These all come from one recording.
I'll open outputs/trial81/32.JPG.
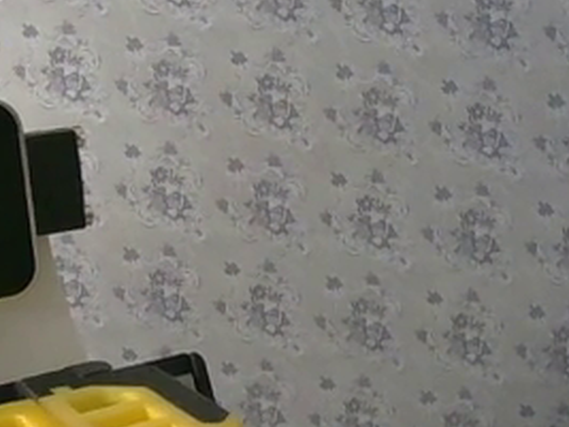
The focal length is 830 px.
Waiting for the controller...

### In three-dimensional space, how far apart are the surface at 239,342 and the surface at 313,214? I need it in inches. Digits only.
5.0

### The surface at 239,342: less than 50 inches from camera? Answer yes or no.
Yes.

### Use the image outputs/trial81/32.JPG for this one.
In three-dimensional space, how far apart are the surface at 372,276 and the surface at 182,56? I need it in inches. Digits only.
9.6

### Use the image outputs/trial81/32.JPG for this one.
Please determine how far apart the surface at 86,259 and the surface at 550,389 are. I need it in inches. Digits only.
16.3

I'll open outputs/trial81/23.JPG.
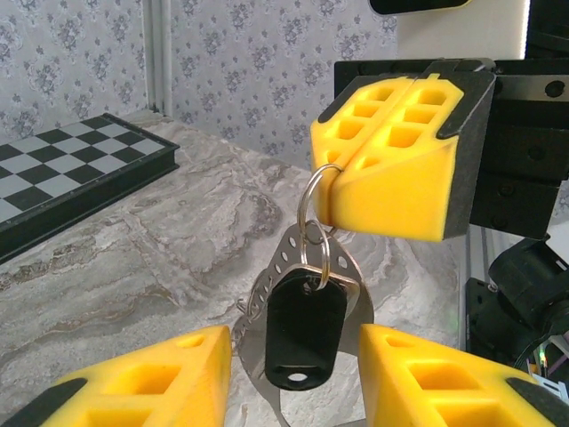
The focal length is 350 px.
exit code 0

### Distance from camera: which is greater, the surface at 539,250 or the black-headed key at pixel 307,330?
surface at 539,250

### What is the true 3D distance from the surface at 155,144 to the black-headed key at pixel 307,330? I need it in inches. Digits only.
22.7

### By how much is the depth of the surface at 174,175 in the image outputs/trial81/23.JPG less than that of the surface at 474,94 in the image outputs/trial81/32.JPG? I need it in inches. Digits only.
4.4

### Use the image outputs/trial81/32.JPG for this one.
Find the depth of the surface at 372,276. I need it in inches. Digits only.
28.4

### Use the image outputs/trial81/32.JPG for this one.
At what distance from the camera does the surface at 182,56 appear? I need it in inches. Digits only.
27.6

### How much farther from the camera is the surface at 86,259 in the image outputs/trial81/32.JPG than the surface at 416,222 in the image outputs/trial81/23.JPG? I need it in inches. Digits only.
23.4

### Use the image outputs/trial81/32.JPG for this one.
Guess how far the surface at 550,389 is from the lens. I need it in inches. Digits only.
29.0

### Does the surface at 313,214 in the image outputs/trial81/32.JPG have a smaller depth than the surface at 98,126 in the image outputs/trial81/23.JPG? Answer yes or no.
No.

